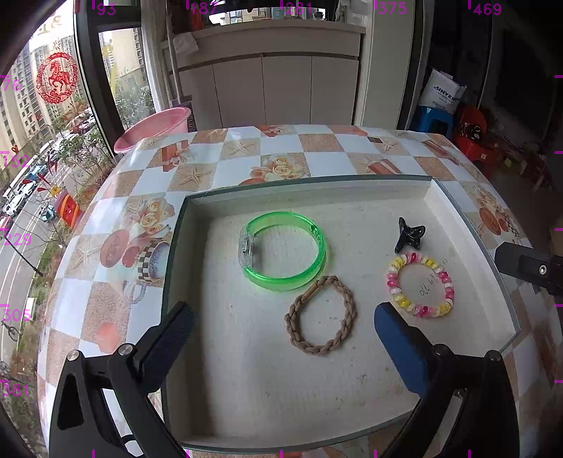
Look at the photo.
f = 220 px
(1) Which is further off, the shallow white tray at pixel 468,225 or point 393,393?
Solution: shallow white tray at pixel 468,225
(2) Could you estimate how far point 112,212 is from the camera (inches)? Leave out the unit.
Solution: 8.8
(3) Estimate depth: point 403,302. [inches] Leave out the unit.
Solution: 5.9
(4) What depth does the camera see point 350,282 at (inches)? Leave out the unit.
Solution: 6.7
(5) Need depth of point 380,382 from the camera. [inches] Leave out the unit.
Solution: 4.8
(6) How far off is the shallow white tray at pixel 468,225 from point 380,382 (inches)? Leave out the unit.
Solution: 7.2
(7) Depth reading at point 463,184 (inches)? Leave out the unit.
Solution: 10.3
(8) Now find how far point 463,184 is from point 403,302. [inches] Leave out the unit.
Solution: 10.7
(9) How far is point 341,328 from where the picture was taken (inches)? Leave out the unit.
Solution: 5.7
